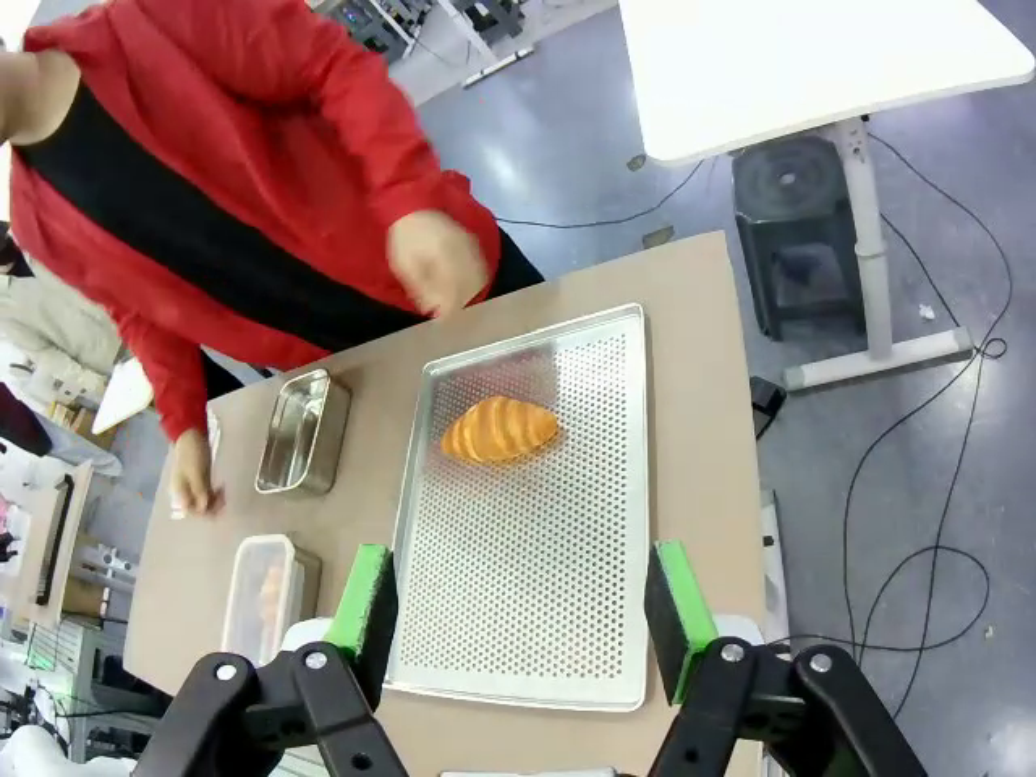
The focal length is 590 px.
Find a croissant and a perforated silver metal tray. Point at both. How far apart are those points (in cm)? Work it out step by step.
Croissant: pixel (497, 429), depth ≈ 60.2 cm
Perforated silver metal tray: pixel (523, 554), depth ≈ 56.7 cm
Gap across the image ≈ 12.5 cm
Depth gap = 60.2 - 56.7 = 3.5 cm
Straight-line distance = √(gap across the image² + depth gap²) = √(12.5² + 3.5²) = 13.0 cm
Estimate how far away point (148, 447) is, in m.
3.191
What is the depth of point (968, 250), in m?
1.212
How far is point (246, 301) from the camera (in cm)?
74.7
